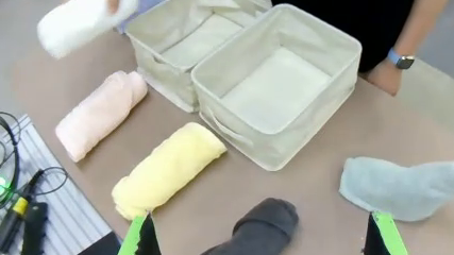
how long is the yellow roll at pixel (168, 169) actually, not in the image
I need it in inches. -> 9.0 in.
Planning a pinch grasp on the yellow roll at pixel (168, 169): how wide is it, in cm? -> 8.7 cm.
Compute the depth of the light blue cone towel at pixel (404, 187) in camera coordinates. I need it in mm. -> 577 mm.
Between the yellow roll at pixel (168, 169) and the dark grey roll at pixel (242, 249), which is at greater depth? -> The yellow roll.
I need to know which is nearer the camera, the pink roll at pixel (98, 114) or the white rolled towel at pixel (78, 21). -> The white rolled towel.
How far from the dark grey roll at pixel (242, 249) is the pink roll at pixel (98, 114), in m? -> 0.415 m.
